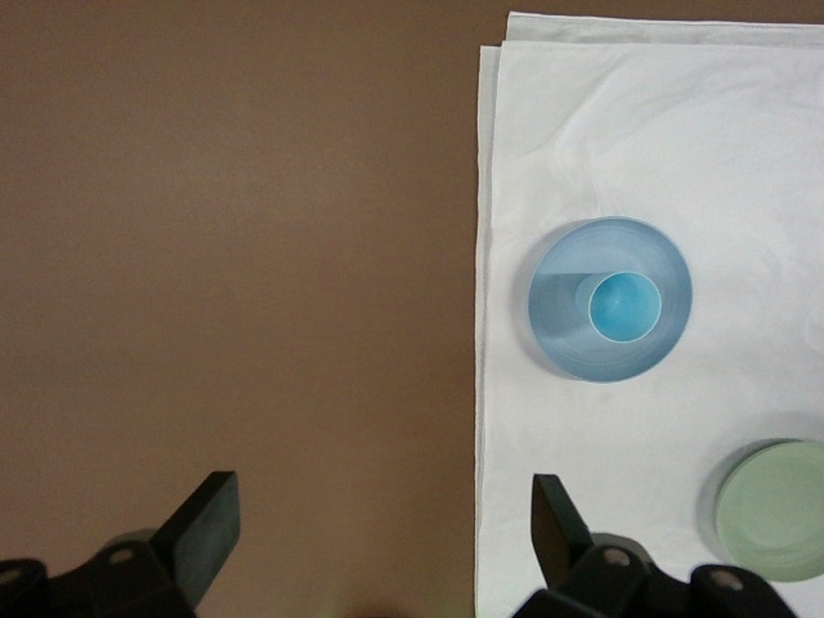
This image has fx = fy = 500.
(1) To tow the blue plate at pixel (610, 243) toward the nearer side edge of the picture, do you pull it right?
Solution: yes
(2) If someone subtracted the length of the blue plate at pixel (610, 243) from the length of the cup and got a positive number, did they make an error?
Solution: yes
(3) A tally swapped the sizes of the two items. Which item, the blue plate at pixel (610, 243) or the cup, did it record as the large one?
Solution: the cup
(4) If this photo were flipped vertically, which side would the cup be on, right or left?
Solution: right
